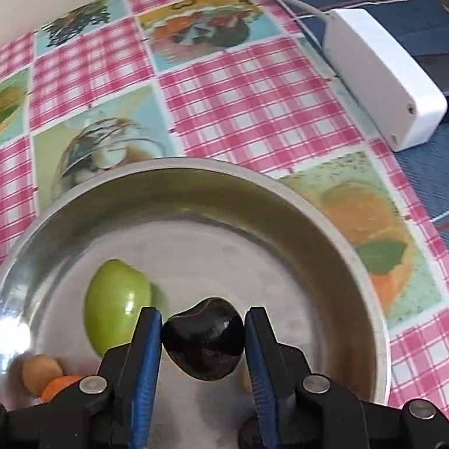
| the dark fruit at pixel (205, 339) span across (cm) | 2.7 |
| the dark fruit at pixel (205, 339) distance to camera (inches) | 4.4 |
